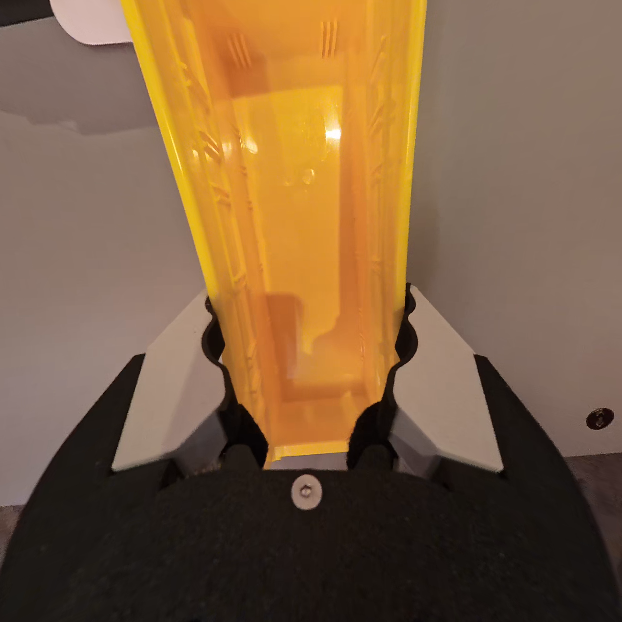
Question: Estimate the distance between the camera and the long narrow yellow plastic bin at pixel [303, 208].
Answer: 0.206 meters

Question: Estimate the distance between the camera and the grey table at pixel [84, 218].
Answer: 0.290 meters

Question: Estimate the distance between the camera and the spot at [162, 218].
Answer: 0.289 meters

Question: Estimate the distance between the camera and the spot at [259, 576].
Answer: 0.040 meters

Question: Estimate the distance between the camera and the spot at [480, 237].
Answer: 0.289 meters

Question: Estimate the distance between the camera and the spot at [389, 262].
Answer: 0.131 meters

